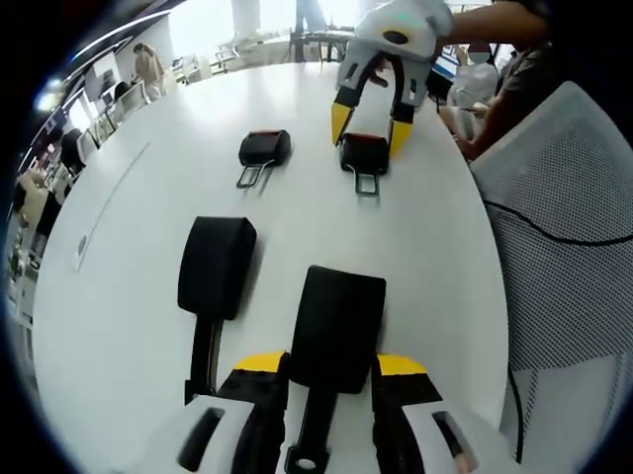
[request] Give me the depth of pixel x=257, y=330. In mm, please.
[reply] It's roughly 138 millimeters from the lens.
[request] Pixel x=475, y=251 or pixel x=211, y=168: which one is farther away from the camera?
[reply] It would be pixel x=211, y=168.
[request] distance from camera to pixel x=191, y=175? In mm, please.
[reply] Its depth is about 209 millimeters.
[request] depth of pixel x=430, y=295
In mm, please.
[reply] Close to 151 millimeters.
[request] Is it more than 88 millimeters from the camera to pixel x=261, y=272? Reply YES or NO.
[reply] YES.
